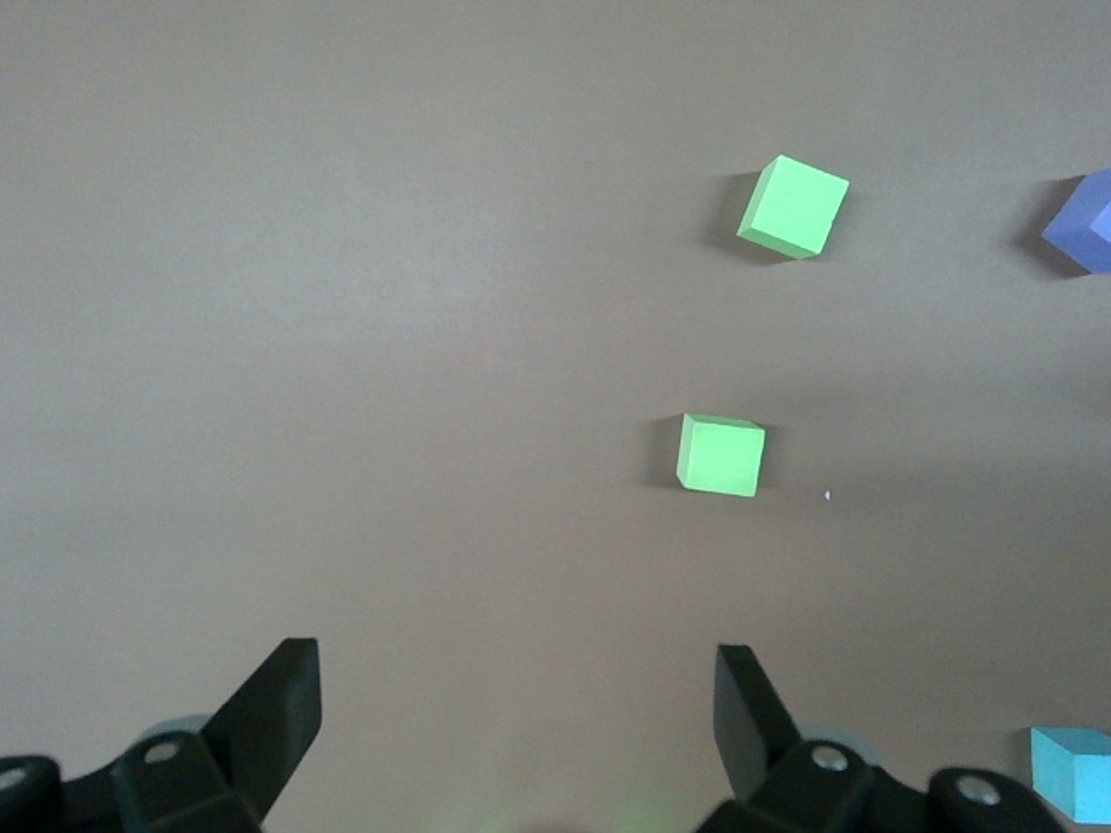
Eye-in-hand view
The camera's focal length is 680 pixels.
- Suppose a caption reads 'the green block at (x=795, y=198) appears on the right side of the light blue block at (x=1070, y=759)'. Is the caption correct?
- no
- Which edge should a side-to-side scan start from, right or left, if the green block at (x=795, y=198) is meant to come after the light blue block at (x=1070, y=759)?
- right
- Measuring distance in pixels from the image's bottom edge, which of the green block at (x=795, y=198) or the light blue block at (x=1070, y=759) is farther?
- the green block
